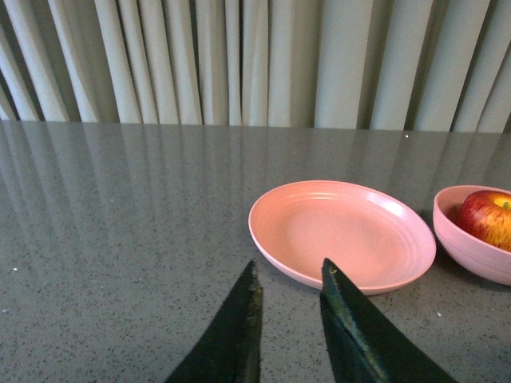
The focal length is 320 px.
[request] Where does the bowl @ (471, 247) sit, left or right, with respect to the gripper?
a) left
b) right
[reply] b) right
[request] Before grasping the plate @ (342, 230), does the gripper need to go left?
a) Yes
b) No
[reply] b) No
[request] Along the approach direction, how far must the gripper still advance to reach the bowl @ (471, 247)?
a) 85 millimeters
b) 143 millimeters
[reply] b) 143 millimeters
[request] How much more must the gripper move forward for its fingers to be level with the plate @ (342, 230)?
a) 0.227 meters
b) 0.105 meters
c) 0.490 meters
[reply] a) 0.227 meters
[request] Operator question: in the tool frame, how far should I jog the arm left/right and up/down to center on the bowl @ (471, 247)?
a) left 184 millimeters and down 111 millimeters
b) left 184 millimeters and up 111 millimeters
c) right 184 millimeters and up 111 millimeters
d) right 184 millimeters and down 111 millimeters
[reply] d) right 184 millimeters and down 111 millimeters
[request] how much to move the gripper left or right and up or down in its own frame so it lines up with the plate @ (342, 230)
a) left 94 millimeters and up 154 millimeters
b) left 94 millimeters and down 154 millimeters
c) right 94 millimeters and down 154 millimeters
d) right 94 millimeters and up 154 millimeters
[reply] c) right 94 millimeters and down 154 millimeters
